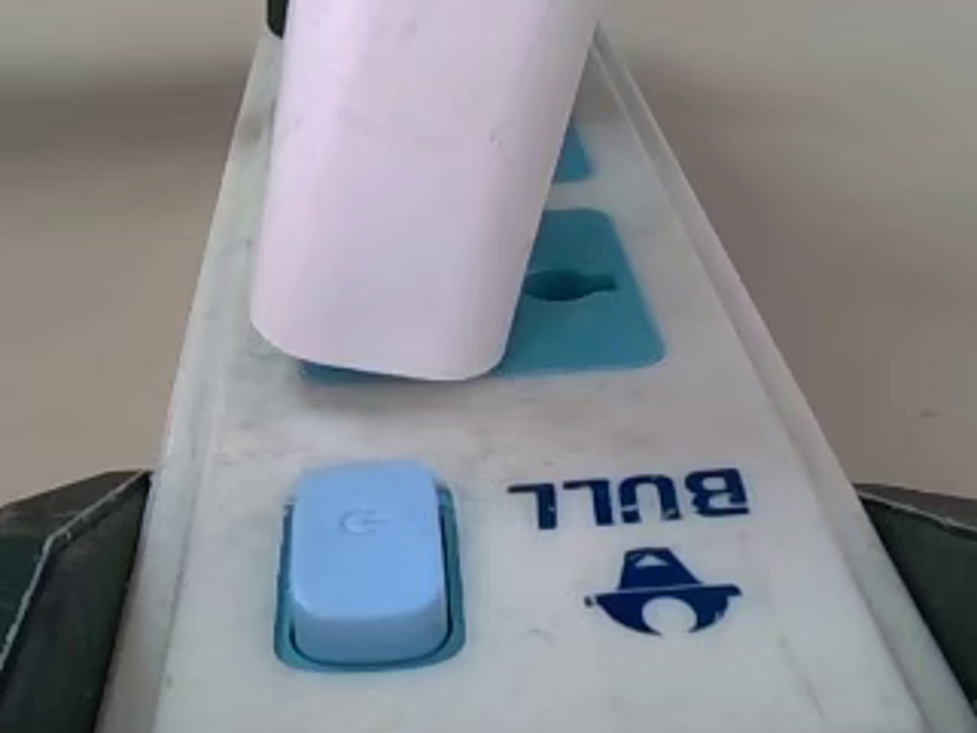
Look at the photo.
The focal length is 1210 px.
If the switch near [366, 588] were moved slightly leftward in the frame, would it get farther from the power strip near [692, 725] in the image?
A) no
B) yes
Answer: B) yes
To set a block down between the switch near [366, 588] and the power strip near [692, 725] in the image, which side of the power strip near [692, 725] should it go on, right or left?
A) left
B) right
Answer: A) left
